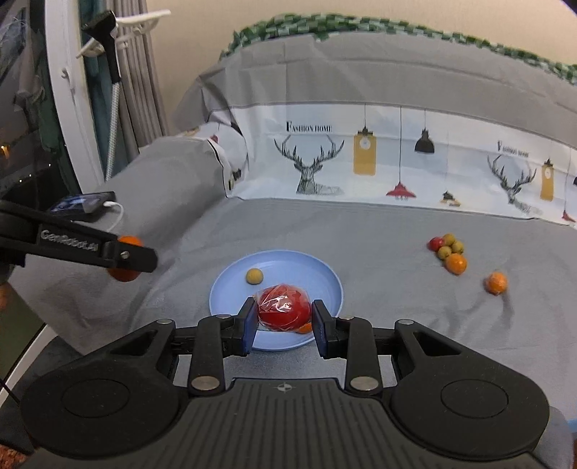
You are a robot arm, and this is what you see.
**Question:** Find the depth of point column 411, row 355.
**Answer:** 0.068 meters

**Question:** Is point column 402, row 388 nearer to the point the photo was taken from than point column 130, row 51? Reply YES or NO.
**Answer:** YES

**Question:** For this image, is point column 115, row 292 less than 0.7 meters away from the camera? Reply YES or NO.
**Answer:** YES

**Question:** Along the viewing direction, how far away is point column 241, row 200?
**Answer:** 0.686 meters

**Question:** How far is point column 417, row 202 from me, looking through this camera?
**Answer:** 0.611 meters

